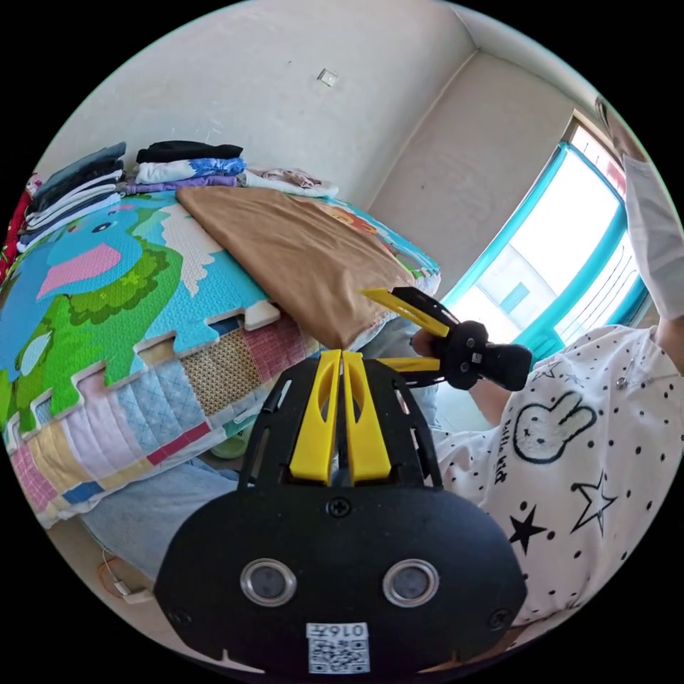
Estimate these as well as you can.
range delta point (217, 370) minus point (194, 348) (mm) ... 29
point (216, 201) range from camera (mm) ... 364
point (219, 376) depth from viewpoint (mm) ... 197
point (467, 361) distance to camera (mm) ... 185
